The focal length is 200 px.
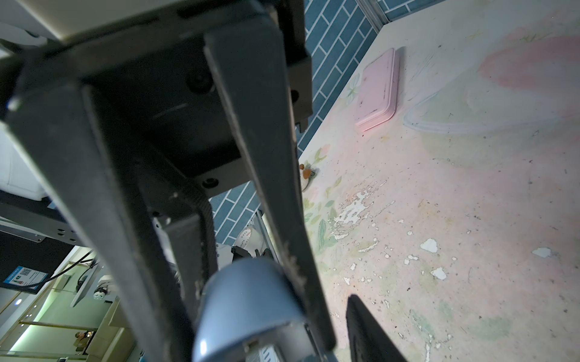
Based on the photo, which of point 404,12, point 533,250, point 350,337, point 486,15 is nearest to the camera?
point 350,337

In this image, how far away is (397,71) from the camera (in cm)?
48.2

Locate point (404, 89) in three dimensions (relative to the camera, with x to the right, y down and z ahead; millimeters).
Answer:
(243, -208, 452)

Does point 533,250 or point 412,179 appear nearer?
point 533,250

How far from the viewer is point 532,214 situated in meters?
0.222

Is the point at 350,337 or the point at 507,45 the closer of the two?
the point at 350,337

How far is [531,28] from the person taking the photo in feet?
1.001

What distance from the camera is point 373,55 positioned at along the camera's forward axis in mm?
614

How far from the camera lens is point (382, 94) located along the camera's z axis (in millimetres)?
454

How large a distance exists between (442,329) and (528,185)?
186 millimetres

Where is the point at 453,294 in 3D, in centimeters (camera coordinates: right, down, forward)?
(19.0, 11.8, 24.4)

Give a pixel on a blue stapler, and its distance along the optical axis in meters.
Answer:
(248,301), 0.056 meters

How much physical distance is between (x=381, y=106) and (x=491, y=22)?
0.682ft

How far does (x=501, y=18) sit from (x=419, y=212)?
0.348 meters

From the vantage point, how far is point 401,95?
0.449m

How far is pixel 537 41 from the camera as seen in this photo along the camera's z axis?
0.955ft

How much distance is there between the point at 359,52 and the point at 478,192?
24.38 inches

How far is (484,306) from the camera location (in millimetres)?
220
